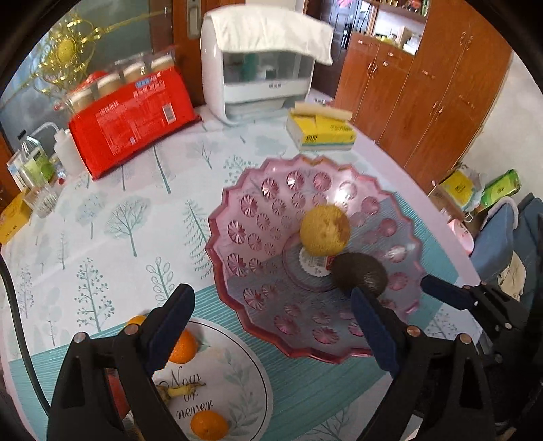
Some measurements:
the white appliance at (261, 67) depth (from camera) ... 35.5 cm.
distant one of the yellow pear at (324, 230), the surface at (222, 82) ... The surface at (222, 82).
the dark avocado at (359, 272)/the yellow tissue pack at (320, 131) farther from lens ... The yellow tissue pack.
